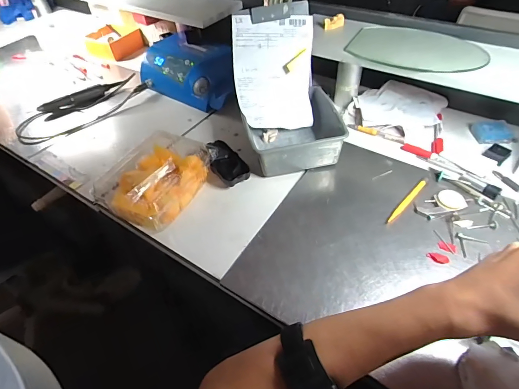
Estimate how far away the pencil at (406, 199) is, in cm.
51.0
